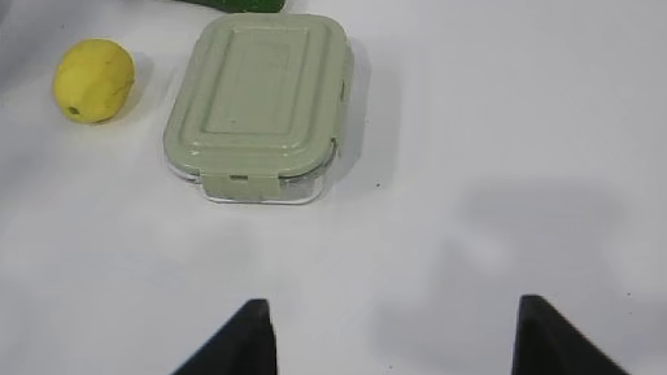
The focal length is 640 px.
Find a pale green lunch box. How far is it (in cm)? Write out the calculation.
Location: (256, 121)
Opposite edges: (178, 93), (344, 120)
Apparent size = √((344 - 178)² + (120 - 93)²) = 168 px
Physical size ≈ 10.3 cm
Distance = focal length × physical size / apparent size = 640 × 10.3 / 168 = 39.2 cm
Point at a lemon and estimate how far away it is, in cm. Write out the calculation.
Location: (95, 74)
Opposite edges: (73, 120), (112, 42)
Apparent size = √((112 - 73)² + (120 - 42)²) = 87 px
Physical size ≈ 6.0 cm
Distance = focal length × physical size / apparent size = 640 × 6.0 / 87 = 44.1 cm
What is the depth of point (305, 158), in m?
0.369
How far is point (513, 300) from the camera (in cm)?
37.7
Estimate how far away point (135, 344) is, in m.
0.364
